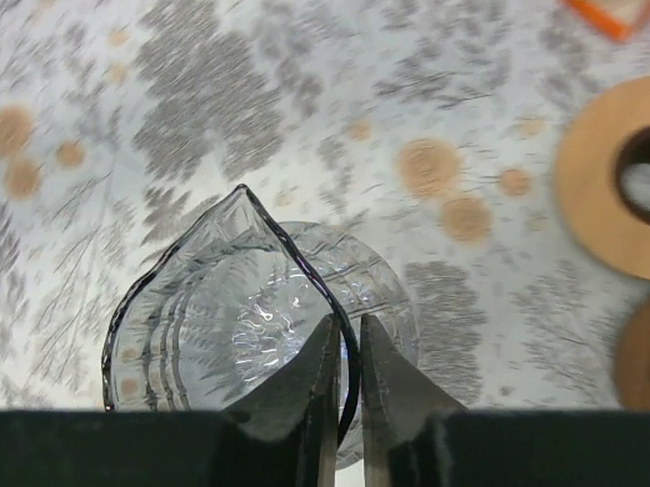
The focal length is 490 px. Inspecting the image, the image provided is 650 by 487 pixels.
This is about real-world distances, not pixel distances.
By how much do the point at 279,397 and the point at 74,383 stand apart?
0.29m

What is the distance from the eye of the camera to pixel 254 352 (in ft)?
0.53

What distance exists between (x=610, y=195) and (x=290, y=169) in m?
0.19

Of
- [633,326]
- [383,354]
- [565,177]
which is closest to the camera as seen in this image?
[383,354]

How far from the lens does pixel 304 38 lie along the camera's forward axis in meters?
0.34

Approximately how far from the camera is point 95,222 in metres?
0.34

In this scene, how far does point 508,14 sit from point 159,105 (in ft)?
0.81

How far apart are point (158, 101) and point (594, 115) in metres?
0.28

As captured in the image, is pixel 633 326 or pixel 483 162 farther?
pixel 483 162

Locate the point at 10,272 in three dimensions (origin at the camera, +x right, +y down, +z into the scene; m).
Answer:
(-0.217, 0.021, 0.349)

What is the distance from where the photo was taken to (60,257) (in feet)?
1.13

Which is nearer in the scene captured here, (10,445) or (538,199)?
(10,445)

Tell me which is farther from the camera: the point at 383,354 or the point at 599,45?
the point at 599,45

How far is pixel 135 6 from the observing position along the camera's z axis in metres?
0.37

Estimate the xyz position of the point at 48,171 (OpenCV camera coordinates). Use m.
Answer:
(-0.196, -0.051, 0.359)

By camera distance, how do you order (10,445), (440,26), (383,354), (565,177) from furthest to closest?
(440,26)
(565,177)
(383,354)
(10,445)

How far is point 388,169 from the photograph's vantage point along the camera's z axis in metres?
0.32

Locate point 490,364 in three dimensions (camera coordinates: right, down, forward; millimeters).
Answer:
(99, 72, 283)

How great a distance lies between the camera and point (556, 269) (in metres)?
0.29

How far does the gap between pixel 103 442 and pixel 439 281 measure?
0.913 ft

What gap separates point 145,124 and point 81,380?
179mm

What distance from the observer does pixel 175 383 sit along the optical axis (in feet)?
0.49

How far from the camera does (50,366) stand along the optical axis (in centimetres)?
33.0
